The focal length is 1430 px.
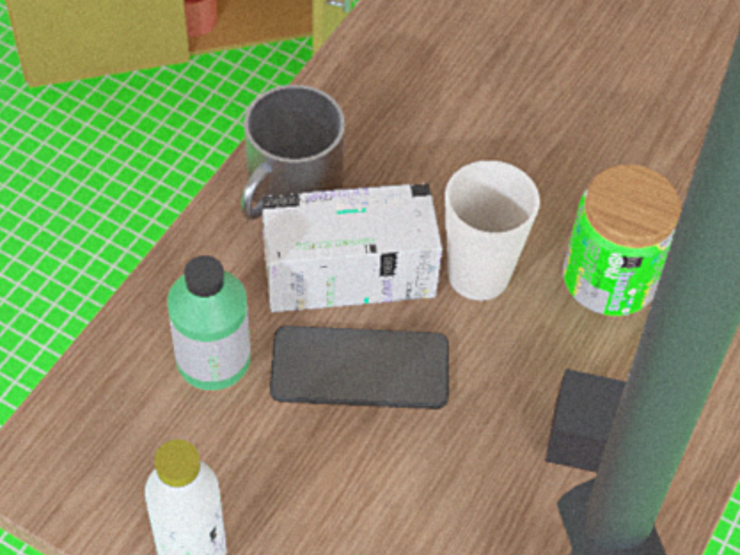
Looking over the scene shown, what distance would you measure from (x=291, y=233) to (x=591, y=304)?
0.261m

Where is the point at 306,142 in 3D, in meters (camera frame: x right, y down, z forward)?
(-0.058, -0.122, 1.296)

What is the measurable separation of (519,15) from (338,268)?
391 millimetres

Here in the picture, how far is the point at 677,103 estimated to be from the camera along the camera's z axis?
1349 mm

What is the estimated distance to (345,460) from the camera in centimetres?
113.0

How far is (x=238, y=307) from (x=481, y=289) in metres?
0.222

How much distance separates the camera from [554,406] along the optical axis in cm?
116.1

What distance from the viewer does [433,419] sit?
115.3cm

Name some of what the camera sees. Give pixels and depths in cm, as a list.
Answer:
- bottle [185,513]: 97.5 cm
- jar [621,240]: 112.5 cm
- phone [361,367]: 116.8 cm
- box [350,247]: 115.4 cm

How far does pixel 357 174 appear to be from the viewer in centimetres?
128.9

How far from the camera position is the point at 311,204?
3.860ft

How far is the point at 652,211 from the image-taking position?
3.721 feet

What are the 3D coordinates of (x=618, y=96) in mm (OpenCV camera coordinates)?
(236, -172, 1352)

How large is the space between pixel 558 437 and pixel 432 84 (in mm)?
407

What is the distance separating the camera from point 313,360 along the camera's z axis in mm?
1170
